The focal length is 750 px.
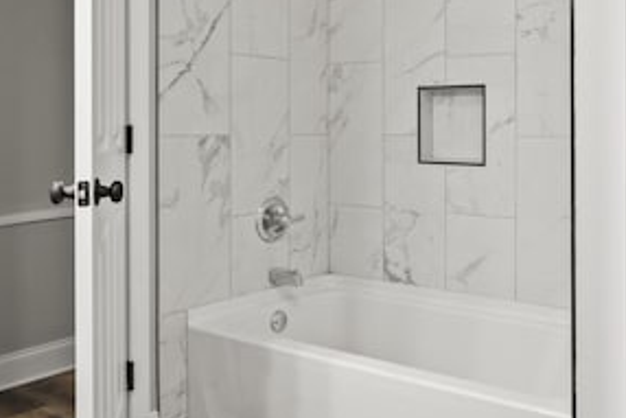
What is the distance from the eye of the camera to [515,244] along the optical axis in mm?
2759

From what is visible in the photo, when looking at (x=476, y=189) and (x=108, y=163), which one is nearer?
(x=108, y=163)

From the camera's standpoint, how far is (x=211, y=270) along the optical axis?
2844mm

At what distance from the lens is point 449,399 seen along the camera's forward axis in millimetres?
2063

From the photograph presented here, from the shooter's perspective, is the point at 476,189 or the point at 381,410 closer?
the point at 381,410

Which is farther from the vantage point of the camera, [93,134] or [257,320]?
[257,320]

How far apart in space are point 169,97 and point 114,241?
0.56m

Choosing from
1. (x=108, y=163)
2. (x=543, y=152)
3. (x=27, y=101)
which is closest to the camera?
(x=108, y=163)

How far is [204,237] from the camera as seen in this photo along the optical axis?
2.81 meters

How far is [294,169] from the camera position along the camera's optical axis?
3.14m

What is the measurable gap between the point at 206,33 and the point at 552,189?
1.36 metres

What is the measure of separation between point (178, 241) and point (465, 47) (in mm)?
1266

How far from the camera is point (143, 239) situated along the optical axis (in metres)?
2.62

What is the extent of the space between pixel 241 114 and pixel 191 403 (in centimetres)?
104

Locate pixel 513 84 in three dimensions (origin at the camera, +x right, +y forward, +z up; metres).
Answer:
(0.74, 2.69, 0.46)

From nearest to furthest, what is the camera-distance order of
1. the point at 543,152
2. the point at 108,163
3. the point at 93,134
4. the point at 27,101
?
the point at 93,134, the point at 108,163, the point at 543,152, the point at 27,101

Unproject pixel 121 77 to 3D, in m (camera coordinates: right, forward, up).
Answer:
(-0.59, 2.46, 0.42)

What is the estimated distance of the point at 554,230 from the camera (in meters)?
2.64

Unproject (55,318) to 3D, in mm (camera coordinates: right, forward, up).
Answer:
(-1125, 3680, -472)

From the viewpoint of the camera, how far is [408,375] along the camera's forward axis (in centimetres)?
217

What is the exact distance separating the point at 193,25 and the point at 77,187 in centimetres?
105

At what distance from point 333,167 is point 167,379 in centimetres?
109

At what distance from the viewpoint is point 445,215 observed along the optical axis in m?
2.95
